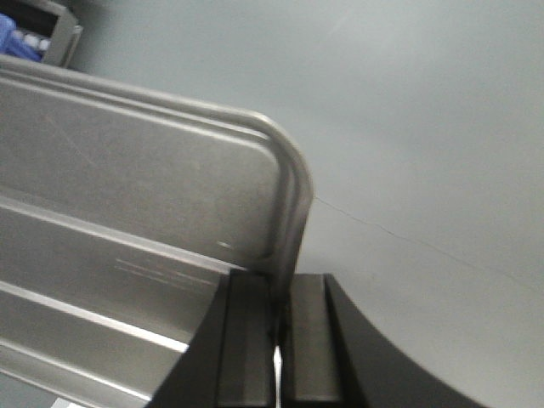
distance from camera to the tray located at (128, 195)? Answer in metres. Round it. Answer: about 0.12 metres
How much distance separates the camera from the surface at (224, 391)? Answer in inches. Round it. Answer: about 3 inches
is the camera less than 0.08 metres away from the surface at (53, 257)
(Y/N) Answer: N
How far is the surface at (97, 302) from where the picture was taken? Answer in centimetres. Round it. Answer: about 14 centimetres
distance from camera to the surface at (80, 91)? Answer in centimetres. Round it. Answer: about 11 centimetres
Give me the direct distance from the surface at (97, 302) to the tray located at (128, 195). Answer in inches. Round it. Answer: about 2 inches
